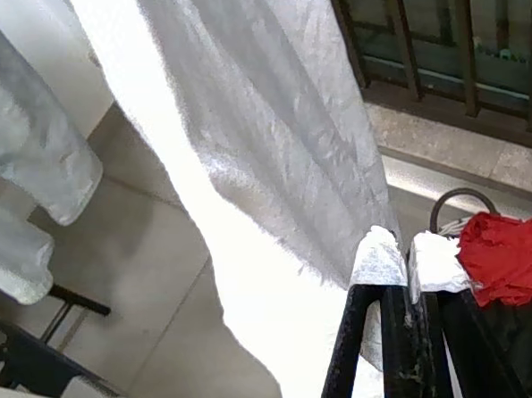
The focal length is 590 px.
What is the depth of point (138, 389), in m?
1.488
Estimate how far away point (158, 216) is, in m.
1.718
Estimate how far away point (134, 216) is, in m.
1.750
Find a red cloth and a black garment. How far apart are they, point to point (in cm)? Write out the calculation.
Red cloth: at (521, 254), depth ≈ 93.9 cm
Black garment: at (529, 330), depth ≈ 94.1 cm
Gap across the image ≈ 12.3 cm
Depth gap = 94.1 - 93.9 = 0.2 cm
Total distance = sqrt(gap across the image^2 + depth gap^2) = sqrt(12.3^2 + 0.2^2) = 12.3 cm
